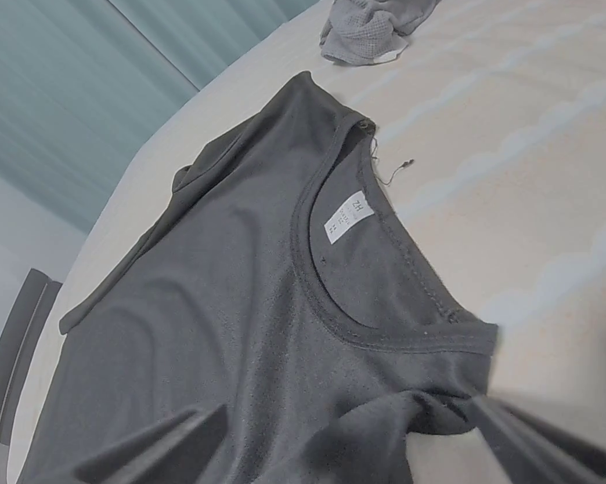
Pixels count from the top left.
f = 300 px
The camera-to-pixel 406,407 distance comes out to 3.7 inches.
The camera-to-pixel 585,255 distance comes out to 3.4 inches.
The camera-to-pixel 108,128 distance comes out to 63.1 inches.
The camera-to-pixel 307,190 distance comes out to 8.5 inches.
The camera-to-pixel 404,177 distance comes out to 6.7 inches.
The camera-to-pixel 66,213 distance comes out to 82.5 inches.
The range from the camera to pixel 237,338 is 7.1 inches.
